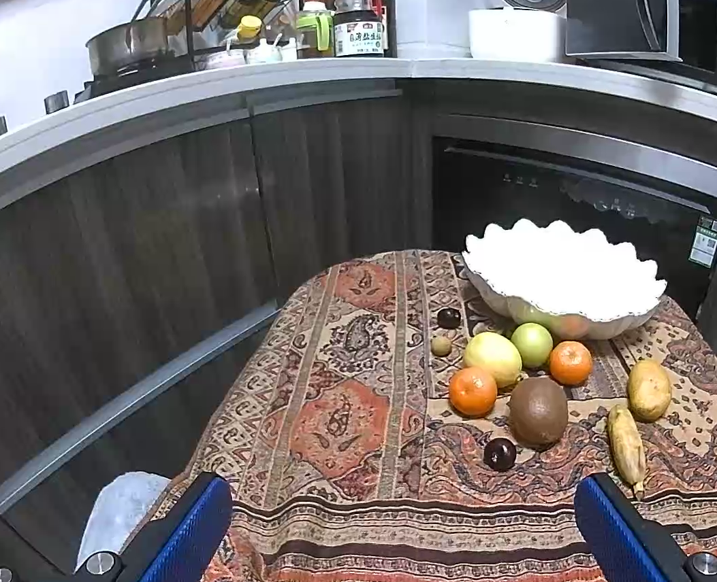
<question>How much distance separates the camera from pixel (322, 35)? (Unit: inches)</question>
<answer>29.5 in</answer>
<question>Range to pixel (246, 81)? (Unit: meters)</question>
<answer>0.524 m</answer>
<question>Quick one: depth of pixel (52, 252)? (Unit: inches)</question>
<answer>16.2 in</answer>
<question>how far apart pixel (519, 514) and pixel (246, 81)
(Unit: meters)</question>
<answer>0.603 m</answer>
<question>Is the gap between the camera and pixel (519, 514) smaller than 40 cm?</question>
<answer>Yes</answer>
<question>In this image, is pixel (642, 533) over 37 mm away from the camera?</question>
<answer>Yes</answer>
